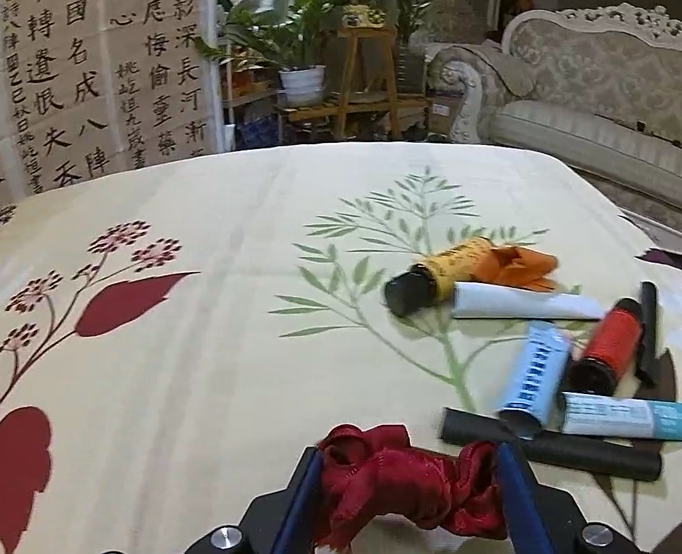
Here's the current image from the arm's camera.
The surface at column 504, row 36 lies at roughly 211.3 centimetres from the camera.
The additional distance from the camera to the surface at column 393, row 54, beyond the crumpled red cloth at pixel column 405, row 491, is 129.0 centimetres.
From the viewpoint of this photo, the tabletop at pixel column 167, row 318 is 22.4 centimetres away.
The surface at column 444, row 71 lies at roughly 168.1 centimetres from the camera.
The 3D distance between the surface at column 393, row 54 and the tabletop at pixel column 167, row 318 comes to 146.5 centimetres.
